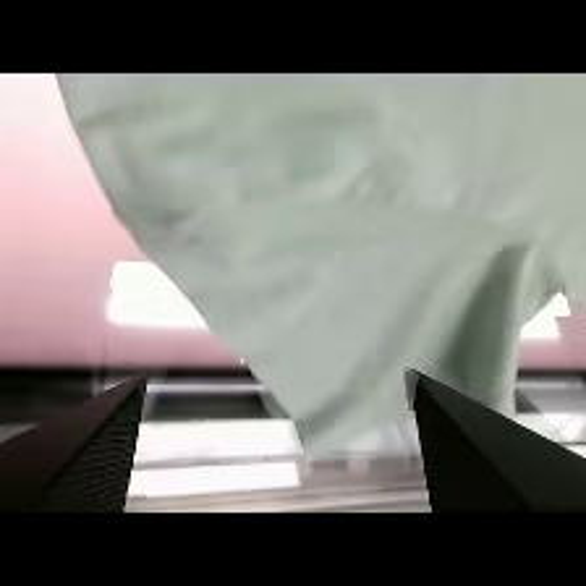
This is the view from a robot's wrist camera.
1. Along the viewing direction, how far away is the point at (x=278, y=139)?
approximately 233 millimeters
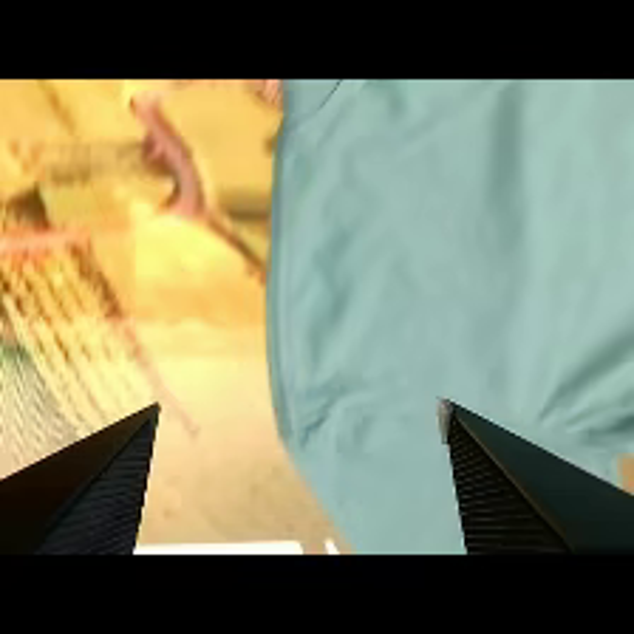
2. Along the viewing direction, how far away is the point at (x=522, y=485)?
approximately 88 millimeters
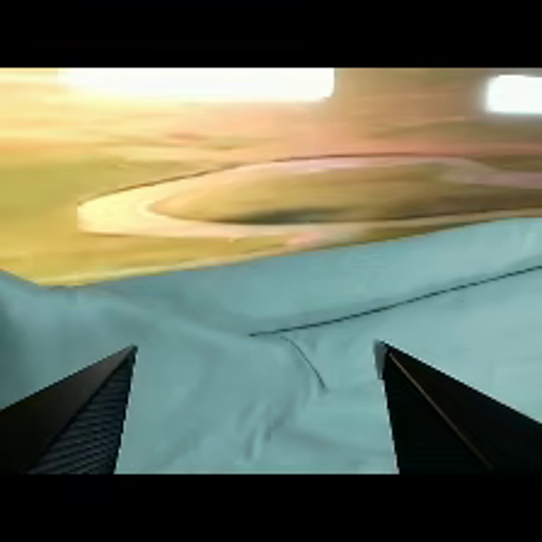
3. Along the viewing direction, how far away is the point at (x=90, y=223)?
approximately 283 millimeters
